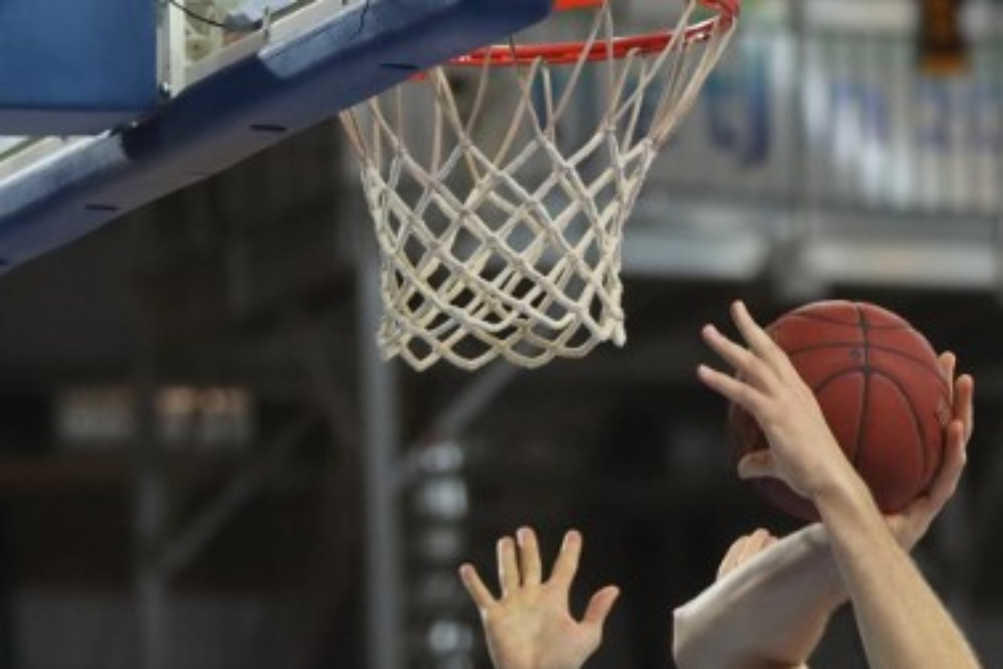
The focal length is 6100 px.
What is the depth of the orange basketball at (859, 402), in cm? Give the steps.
Edge pixels: (813, 302), (813, 521)
True size ≈ 29.8 cm
Size in pixels = 521 - 302 = 219 px
Depth = focal length * true size / size in pixels = 6100 * 29.8 / 219 = 830.0 cm
